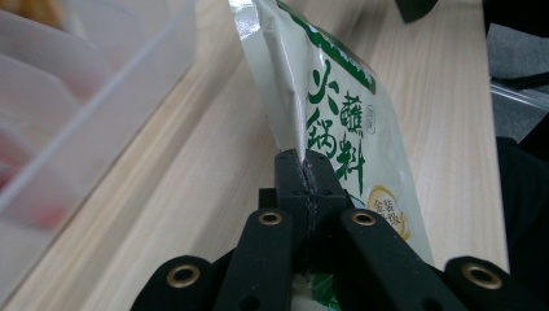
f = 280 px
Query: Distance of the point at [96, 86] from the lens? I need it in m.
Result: 0.140 metres
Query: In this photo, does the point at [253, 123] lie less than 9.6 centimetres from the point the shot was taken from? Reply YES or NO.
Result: NO
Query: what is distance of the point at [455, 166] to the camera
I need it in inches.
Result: 7.2 inches
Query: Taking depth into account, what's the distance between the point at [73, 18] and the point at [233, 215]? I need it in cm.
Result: 13.0 centimetres
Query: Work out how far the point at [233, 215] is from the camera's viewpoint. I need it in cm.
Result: 15.4 centimetres
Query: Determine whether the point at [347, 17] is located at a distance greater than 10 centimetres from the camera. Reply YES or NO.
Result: YES
